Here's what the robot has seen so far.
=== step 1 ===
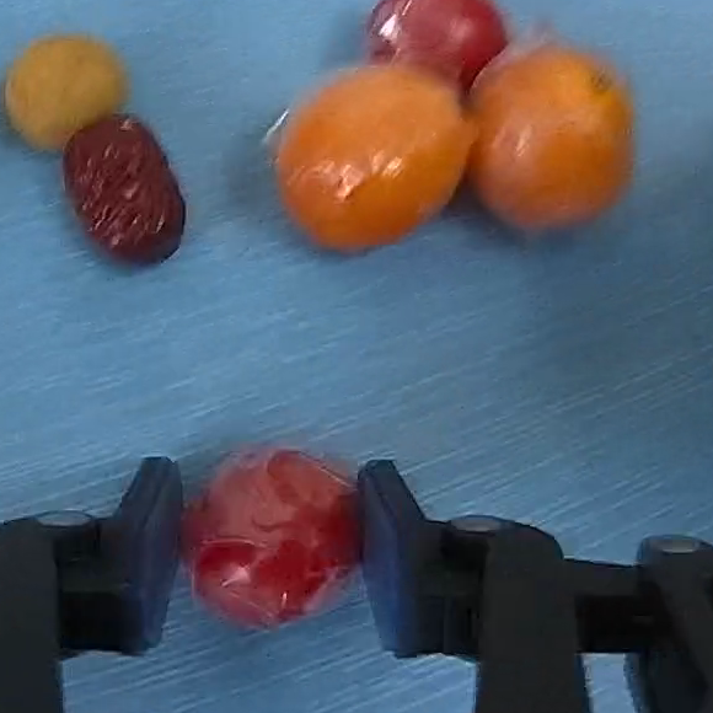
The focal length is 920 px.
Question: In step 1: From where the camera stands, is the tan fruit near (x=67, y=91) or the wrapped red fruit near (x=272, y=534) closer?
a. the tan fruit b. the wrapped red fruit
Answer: b

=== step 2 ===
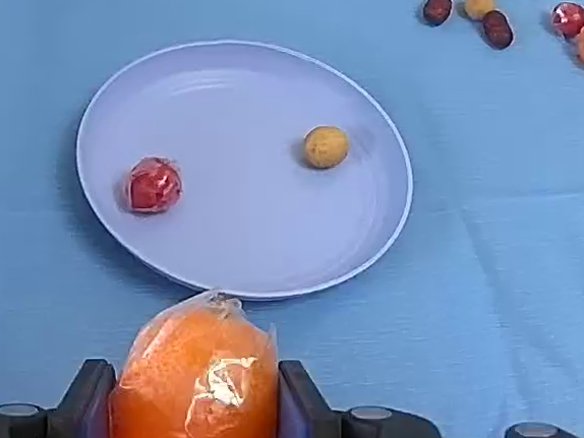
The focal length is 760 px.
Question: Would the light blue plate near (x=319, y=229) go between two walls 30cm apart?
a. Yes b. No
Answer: a

